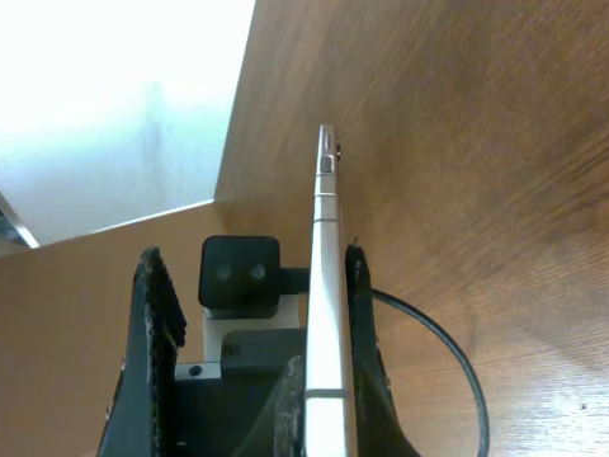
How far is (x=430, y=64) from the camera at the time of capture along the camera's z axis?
11.72 inches

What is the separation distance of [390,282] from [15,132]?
1.757 ft

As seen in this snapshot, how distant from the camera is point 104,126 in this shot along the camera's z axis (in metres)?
0.63

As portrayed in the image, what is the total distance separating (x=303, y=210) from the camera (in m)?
0.56

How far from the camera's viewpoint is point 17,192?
69.7cm

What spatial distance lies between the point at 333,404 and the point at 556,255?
23.5 centimetres

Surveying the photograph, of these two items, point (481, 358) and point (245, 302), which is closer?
point (245, 302)

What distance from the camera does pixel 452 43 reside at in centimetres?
27.7

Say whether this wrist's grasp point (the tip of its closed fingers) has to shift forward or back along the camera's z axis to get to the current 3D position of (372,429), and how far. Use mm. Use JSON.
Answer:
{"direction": "back", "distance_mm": 33}

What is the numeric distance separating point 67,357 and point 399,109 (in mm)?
777

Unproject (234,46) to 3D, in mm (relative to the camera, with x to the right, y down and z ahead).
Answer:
(-97, -255, 583)

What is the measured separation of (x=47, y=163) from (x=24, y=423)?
1.503 ft

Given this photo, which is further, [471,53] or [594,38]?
[471,53]

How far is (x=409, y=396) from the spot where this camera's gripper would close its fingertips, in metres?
0.40

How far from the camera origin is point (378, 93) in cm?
36.0

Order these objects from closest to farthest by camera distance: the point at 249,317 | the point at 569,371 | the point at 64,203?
the point at 249,317 → the point at 569,371 → the point at 64,203

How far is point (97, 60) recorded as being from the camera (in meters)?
0.52

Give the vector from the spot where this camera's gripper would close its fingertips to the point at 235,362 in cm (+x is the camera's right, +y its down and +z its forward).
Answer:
(-3.7, 2.3, 8.6)

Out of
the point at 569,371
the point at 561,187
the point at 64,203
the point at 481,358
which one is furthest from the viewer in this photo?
the point at 64,203

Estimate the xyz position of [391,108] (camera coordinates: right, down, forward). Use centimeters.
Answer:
(7.5, -10.3, 35.0)

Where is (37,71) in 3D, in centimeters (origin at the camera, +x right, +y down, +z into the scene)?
(-31.3, -18.5, 50.5)

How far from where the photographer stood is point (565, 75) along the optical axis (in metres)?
0.21

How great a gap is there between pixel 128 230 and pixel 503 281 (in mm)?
823

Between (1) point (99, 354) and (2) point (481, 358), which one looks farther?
(1) point (99, 354)

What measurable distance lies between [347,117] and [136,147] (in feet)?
1.44

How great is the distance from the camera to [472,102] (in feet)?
0.90

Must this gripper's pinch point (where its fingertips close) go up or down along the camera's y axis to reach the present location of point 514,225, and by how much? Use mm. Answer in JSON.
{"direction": "up", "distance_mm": 37}
